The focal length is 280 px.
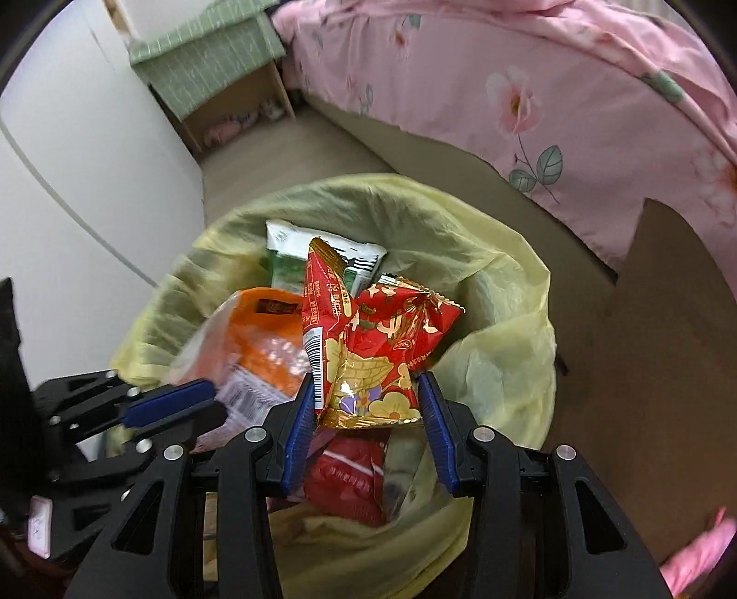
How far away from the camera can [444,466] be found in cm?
7.1

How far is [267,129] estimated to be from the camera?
48.73 inches

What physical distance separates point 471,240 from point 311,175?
99.0cm

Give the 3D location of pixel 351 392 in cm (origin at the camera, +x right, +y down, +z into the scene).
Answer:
(-0.7, 3.3, 11.1)

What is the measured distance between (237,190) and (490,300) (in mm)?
1208

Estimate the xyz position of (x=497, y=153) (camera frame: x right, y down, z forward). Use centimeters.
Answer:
(21.1, -25.8, 38.4)

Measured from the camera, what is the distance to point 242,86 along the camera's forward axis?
1.113 meters

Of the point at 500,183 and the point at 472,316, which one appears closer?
the point at 472,316

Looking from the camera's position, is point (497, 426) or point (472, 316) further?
point (472, 316)

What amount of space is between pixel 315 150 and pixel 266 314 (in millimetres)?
1104

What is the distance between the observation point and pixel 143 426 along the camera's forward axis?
0.098 meters

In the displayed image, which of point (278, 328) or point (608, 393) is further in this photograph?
point (608, 393)

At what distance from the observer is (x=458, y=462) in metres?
0.067

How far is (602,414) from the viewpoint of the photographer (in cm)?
33.1

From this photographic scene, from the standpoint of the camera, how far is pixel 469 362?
0.109 meters

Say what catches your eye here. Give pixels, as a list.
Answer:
- table (645,346)
- green checked cloth (207,65)

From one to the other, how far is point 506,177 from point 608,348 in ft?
1.072

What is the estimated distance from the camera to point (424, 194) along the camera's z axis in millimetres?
153
